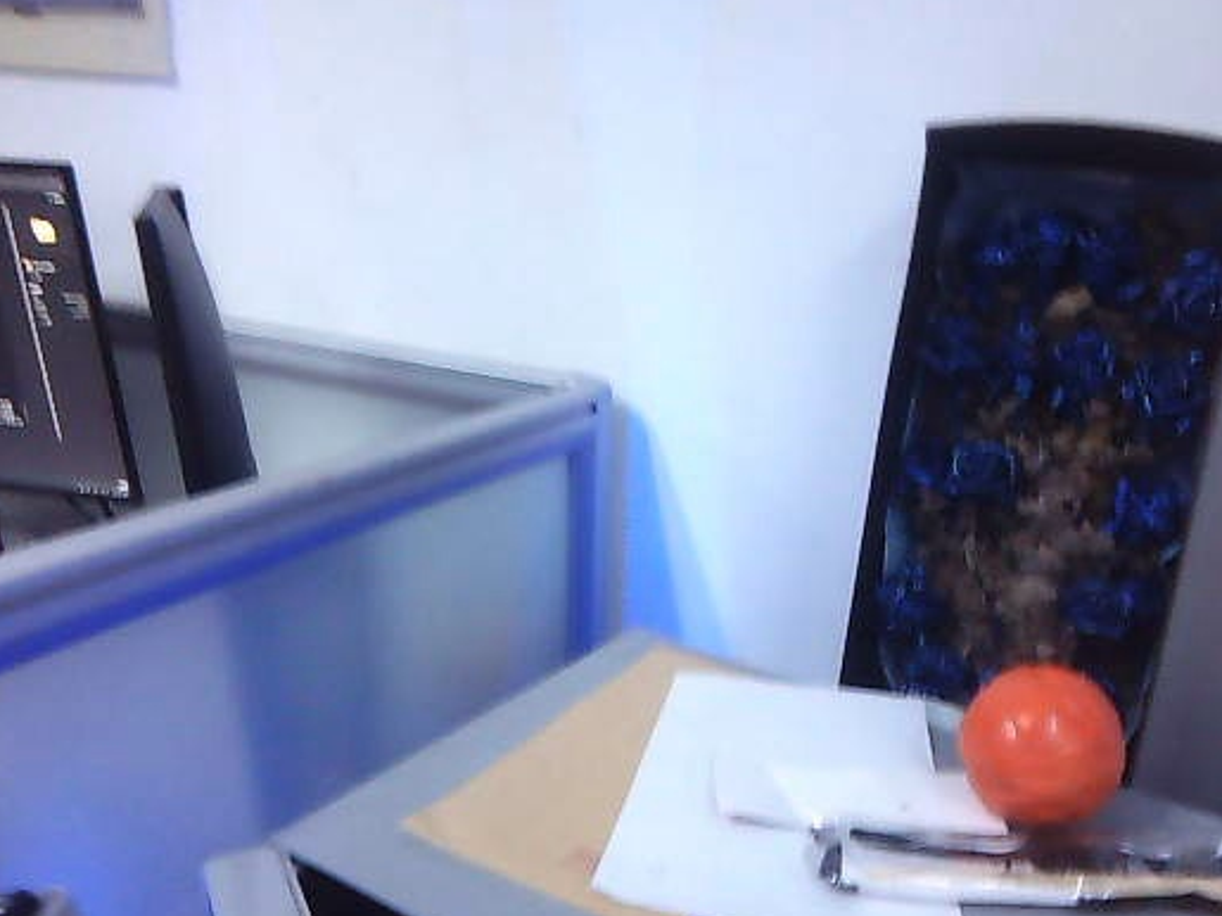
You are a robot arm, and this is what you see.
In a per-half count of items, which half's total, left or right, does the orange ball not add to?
left

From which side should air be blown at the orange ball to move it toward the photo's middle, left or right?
right

